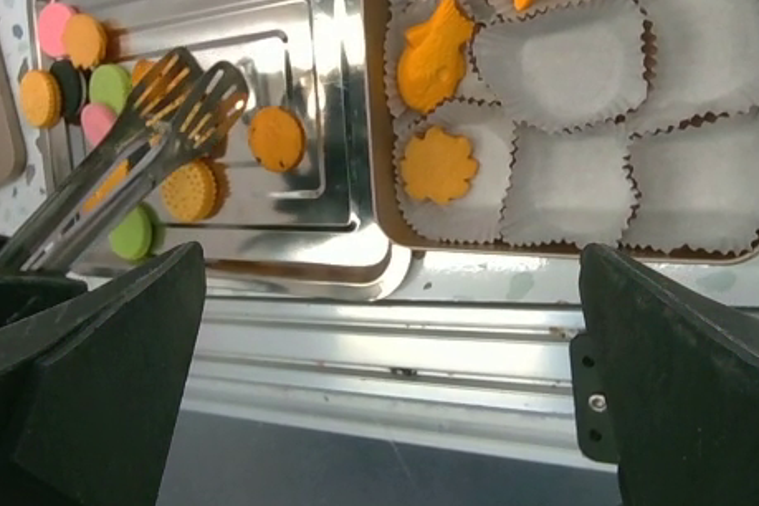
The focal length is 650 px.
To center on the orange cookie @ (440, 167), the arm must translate right.
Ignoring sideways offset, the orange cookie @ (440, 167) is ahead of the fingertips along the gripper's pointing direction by 15 cm.
